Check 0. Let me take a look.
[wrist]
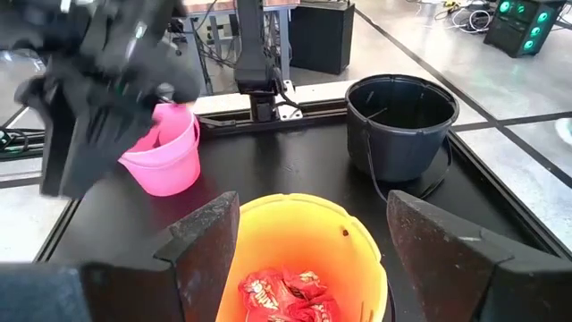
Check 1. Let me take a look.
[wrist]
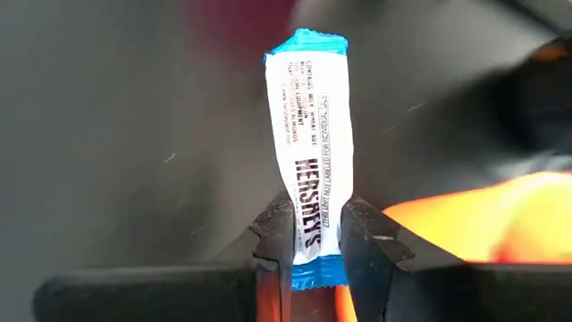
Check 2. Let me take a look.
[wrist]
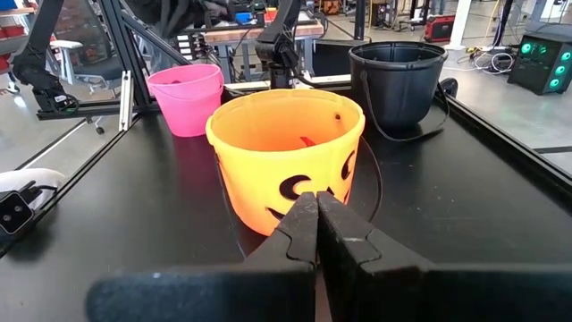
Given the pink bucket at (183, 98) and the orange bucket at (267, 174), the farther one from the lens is the pink bucket.
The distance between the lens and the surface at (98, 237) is 36.9 cm.
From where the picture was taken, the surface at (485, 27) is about 446.6 cm away.
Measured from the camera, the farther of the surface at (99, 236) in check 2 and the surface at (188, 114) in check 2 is the surface at (188, 114) in check 2.
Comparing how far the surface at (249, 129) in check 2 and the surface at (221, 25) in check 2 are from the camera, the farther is the surface at (221, 25) in check 2.
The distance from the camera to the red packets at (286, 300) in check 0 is 31.9 cm.
